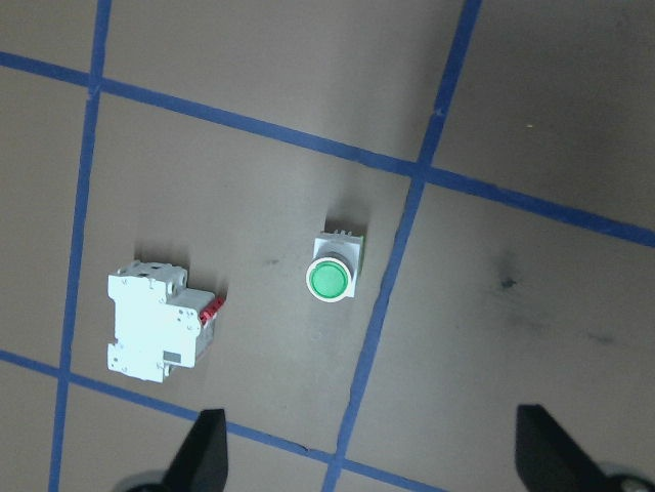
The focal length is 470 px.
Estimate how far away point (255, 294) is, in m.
0.357
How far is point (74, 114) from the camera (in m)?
0.343
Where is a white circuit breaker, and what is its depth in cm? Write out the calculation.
Position in the image: (165, 318)
Endpoints: (157, 381), (168, 264)
Span in pixels = √((168 − 157)² + (381 − 264)²) = 118 px
True span ≈ 8.4 cm
Depth = focal length × true span / span in pixels = 470 × 8.4 / 118 = 33.5 cm
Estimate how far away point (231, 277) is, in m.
0.356
